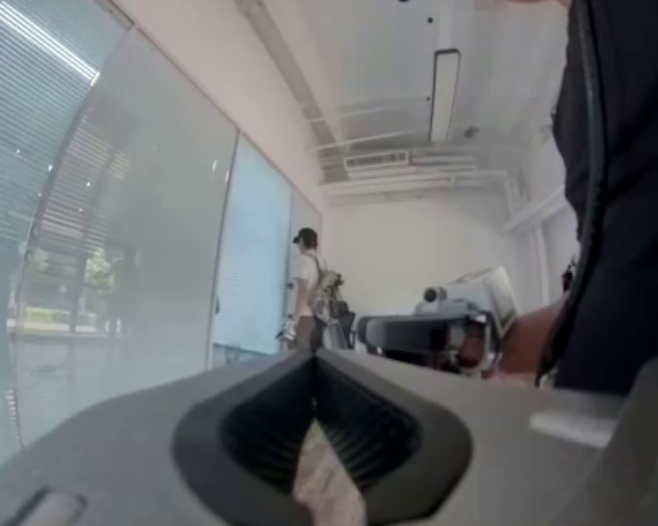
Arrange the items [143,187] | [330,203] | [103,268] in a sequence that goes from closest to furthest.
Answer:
[103,268]
[143,187]
[330,203]

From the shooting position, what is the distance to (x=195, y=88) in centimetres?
117.2

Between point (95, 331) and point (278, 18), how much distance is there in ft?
8.59

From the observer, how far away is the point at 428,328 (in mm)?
213

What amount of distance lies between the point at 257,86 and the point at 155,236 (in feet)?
5.65

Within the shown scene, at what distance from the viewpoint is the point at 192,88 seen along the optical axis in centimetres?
114.7

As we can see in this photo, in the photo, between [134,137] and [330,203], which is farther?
[330,203]

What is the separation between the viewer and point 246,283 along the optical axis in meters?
1.81

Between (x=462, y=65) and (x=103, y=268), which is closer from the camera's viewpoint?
(x=103, y=268)

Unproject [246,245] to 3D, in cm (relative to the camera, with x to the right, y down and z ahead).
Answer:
(-62.9, -12.3, 179.8)

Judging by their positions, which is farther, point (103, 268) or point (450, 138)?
point (450, 138)

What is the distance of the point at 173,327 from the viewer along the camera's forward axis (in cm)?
115.5

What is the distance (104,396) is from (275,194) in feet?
6.62

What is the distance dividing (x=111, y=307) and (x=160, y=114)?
1.01 metres

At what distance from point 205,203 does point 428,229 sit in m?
3.05

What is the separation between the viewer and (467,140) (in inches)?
113.31

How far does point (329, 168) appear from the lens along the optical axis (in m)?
3.78

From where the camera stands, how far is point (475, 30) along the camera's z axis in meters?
1.47

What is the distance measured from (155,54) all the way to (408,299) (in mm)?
3551

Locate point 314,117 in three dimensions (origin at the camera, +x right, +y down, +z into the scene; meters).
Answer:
(-0.164, -1.974, 2.980)

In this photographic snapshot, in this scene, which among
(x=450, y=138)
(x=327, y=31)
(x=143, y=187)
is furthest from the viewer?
(x=450, y=138)

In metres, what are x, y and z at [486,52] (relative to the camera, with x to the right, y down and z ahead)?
(1.599, -1.933, 1.668)

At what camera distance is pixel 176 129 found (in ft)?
3.57
